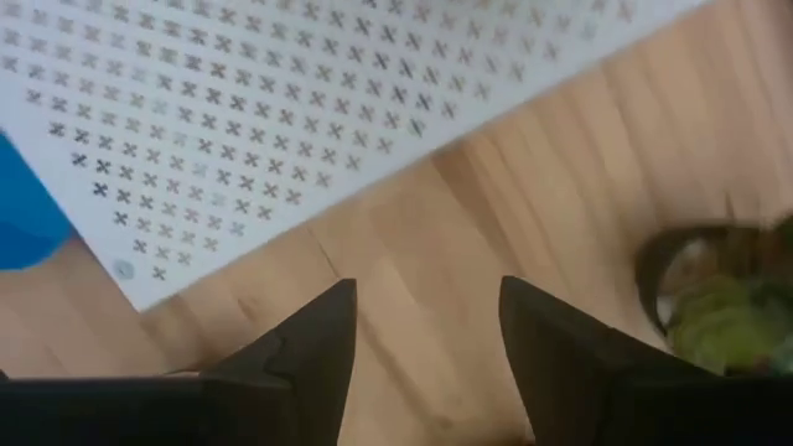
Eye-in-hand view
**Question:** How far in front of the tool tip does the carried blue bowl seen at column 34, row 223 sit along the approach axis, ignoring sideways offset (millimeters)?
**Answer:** Approx. 217 mm

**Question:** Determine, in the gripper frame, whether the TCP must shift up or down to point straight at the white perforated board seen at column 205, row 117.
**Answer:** Up

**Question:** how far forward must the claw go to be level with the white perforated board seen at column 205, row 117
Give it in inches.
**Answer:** Approx. 3.6 in

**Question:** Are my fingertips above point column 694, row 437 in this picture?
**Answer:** Yes

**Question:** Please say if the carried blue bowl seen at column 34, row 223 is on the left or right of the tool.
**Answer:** Left

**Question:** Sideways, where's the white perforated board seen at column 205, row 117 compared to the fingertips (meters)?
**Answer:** 0.096 m left

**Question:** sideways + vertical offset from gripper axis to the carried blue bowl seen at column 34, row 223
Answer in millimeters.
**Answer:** 314 mm left, then 61 mm down

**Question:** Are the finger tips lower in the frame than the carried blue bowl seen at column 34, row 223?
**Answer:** Yes

